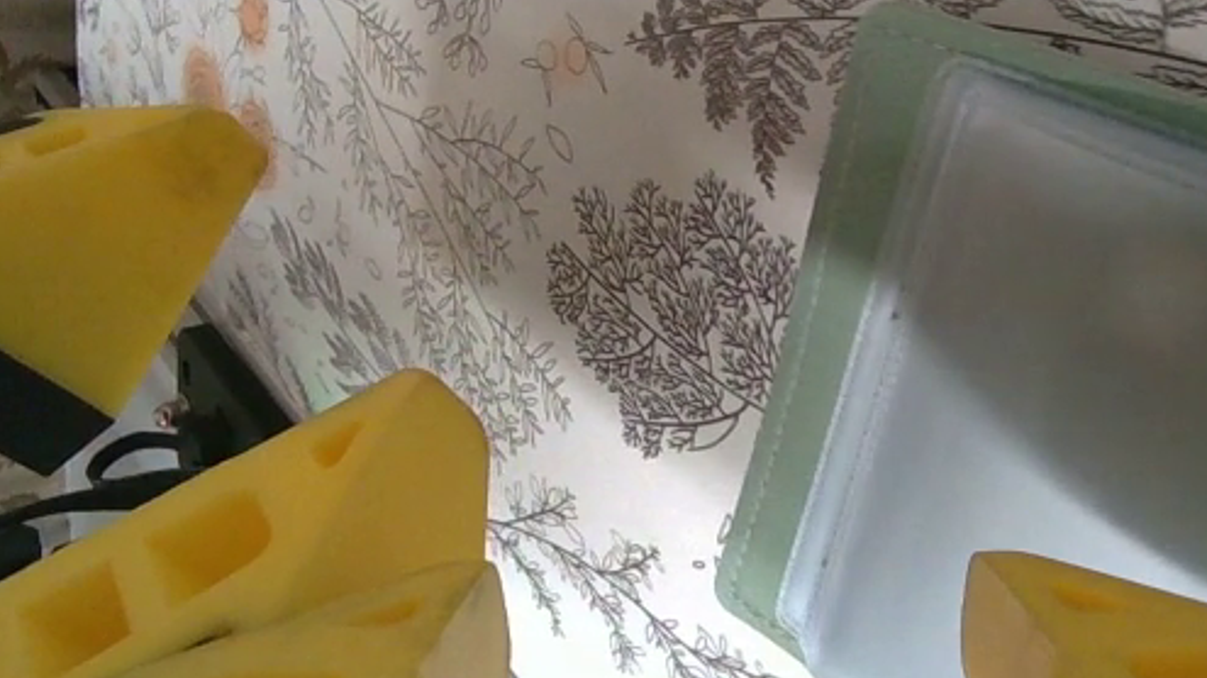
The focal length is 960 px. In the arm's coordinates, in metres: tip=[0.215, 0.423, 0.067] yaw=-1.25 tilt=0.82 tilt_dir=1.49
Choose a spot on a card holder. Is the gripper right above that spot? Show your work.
Card holder: at (1108, 335)
Where the gripper would land: (967, 469)
Error right in the image ≈ 0.018 m
Error up in the image ≈ 0.022 m
Image right, in the arm's axes = (cos(yaw), sin(yaw)) = (cos(-1.25), sin(-1.25)) = (0.315, -0.949)
Image up, in the arm's axes = (-sin(yaw), cos(yaw)) = (0.949, 0.315)
Move = error right · image right + error up · image up = 0.018 · (0.315, -0.949) + 0.022 · (0.949, 0.315) = (0.027, -0.010) m
New position = tip + move = (0.215, 0.423) + (0.027, -0.010) = (0.242, 0.413) m
Length of the move = √(0.027² + (-0.010)²) = 0.029 m
Lined up (within 0.02 m)? 0.029 ≥ 0.02, so no
